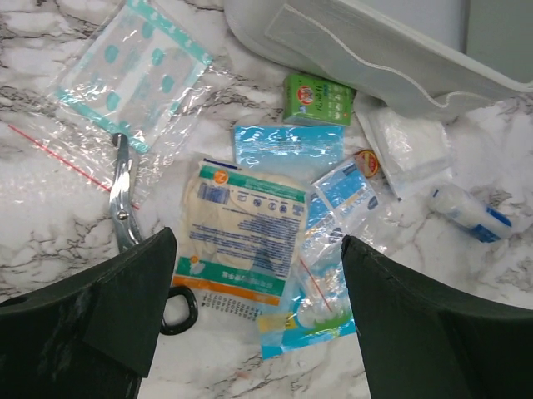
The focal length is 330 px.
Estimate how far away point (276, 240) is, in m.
0.24
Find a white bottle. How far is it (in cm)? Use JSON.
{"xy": [485, 224], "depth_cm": 31.5}
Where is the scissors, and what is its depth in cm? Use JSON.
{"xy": [127, 229], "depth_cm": 22.1}
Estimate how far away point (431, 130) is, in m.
0.31
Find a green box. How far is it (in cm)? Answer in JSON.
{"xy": [317, 101], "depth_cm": 26.1}
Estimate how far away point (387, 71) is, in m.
0.22
